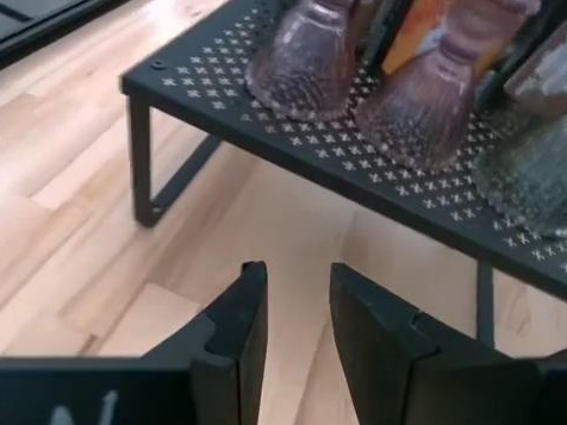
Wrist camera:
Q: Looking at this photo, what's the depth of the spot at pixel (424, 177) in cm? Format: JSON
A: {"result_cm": 22.9}
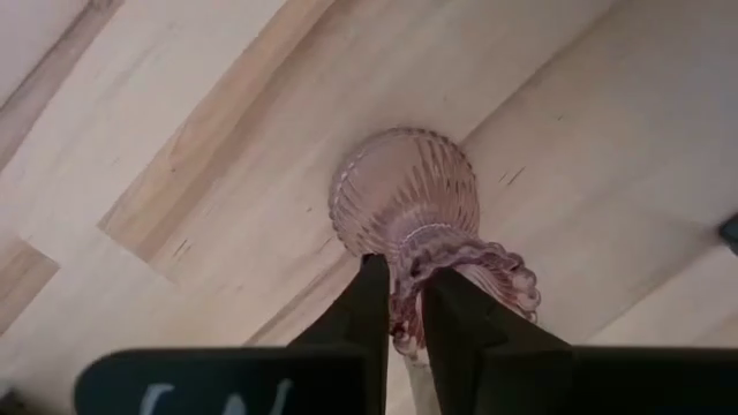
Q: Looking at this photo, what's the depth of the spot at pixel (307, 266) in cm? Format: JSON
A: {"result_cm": 18.5}
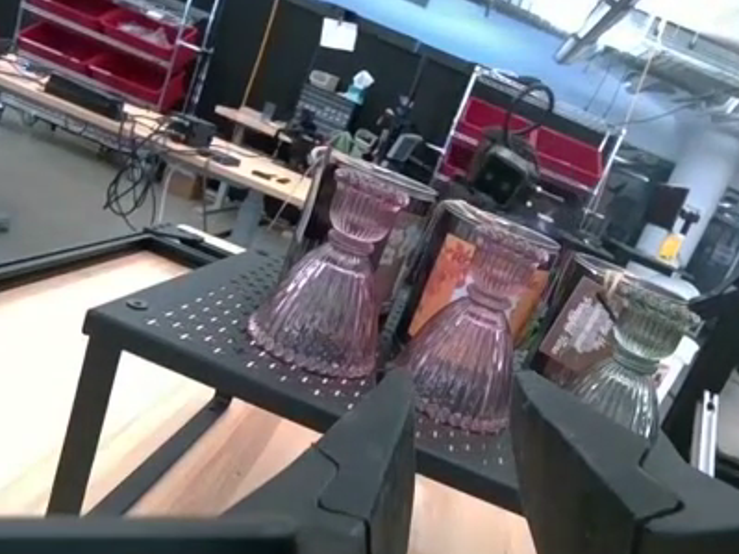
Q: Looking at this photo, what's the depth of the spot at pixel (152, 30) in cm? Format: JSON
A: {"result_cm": 318.7}
